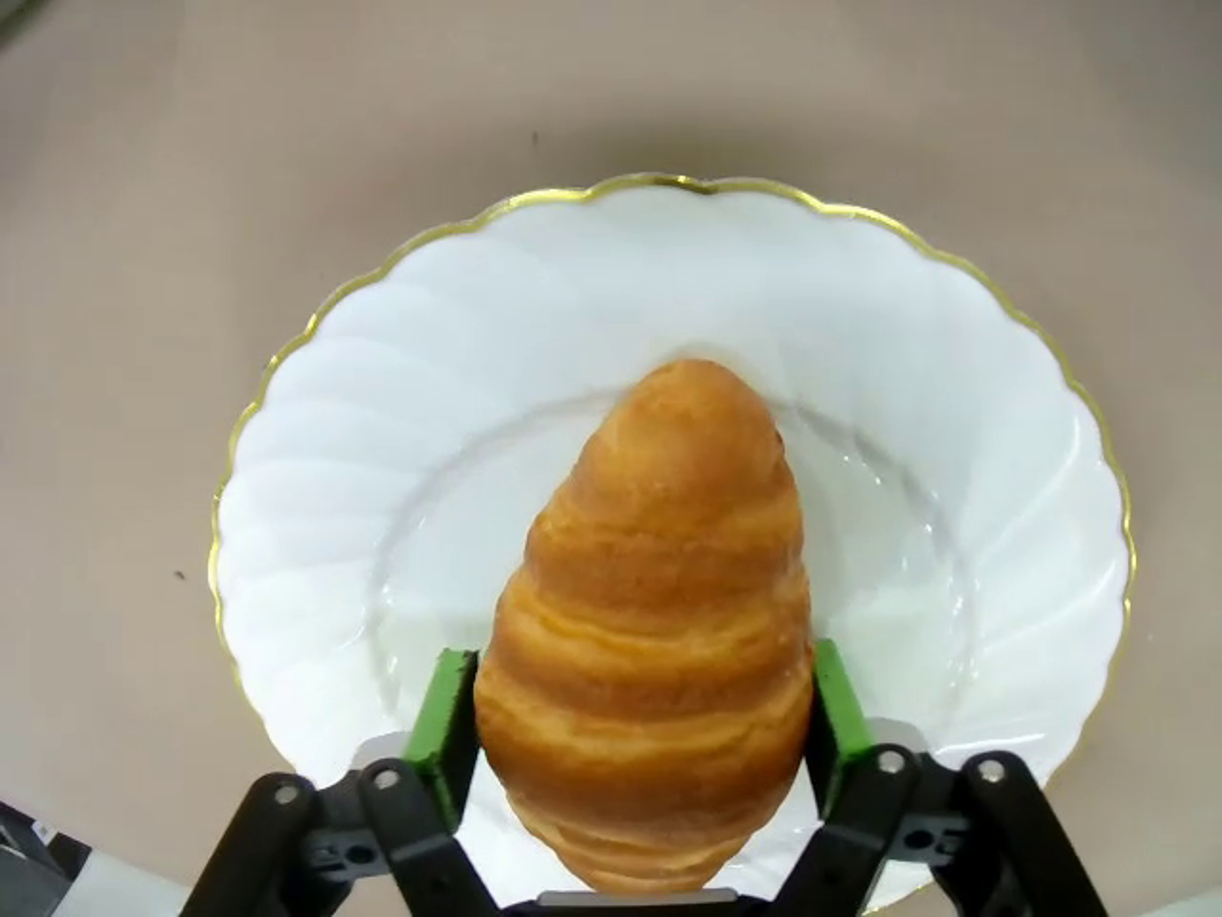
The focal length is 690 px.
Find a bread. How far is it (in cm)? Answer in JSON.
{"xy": [655, 612], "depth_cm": 11.1}
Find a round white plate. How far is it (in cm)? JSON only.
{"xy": [382, 440], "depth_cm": 13.3}
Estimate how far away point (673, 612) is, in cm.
11.1
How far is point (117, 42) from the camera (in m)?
0.11
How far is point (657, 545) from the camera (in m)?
0.11
